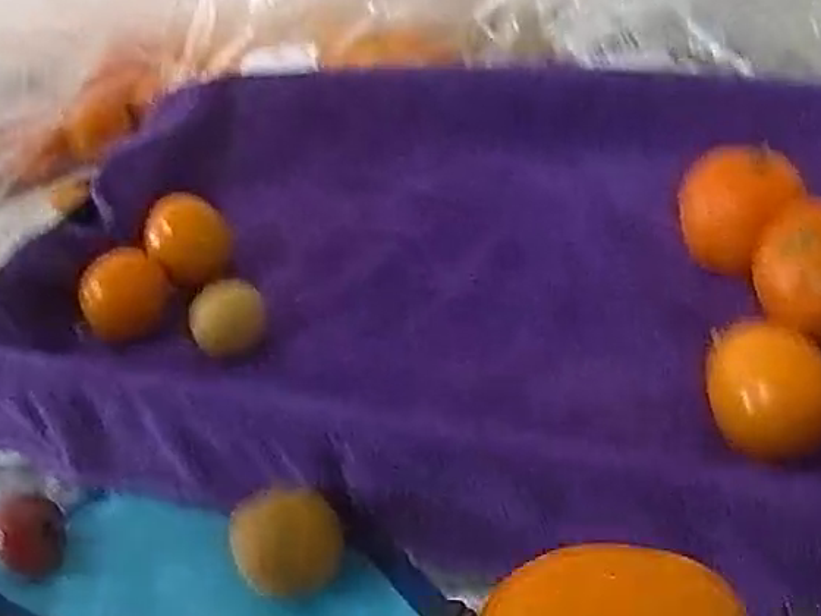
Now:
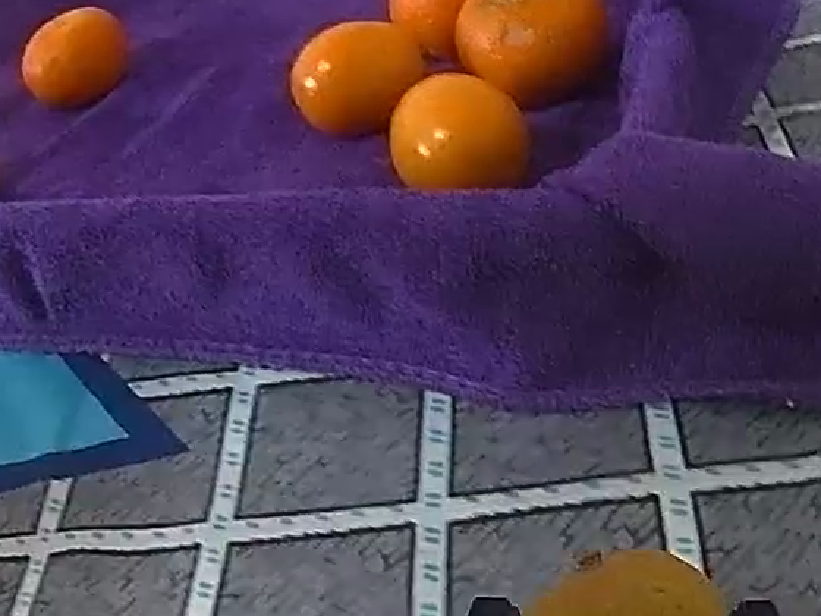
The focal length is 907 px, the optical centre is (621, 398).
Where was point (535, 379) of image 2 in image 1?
out of view
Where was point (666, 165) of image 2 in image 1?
out of view
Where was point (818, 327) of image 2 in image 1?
out of view
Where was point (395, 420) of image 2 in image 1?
out of view
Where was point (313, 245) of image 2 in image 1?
[664, 510]
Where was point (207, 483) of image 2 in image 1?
out of view
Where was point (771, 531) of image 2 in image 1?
out of view
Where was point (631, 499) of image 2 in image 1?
out of view
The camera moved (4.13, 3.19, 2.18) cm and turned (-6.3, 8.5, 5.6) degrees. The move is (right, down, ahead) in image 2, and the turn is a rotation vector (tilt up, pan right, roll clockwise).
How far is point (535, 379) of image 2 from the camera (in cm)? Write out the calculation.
Match in image 1: out of view, so can't triangulate
Depth by eye: about 17.1 cm
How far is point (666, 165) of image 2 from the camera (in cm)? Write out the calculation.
Match in image 1: out of view, so can't triangulate
Depth by eye: about 15.8 cm
